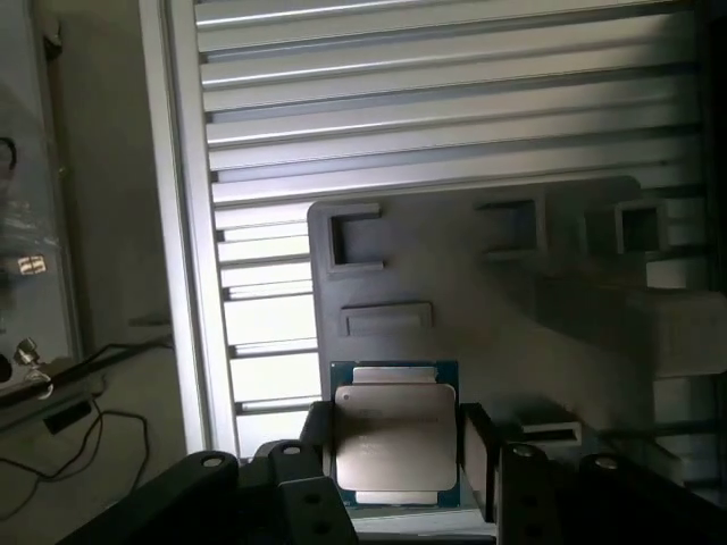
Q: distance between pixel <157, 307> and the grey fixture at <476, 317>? around 1021 mm
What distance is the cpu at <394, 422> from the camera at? around 141 mm
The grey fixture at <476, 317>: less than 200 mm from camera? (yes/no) no
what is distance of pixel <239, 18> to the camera around 292 mm
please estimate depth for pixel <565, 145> around 288 mm
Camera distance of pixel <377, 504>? around 142 mm
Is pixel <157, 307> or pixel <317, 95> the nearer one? pixel <317, 95>
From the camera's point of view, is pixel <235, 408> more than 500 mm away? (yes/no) no
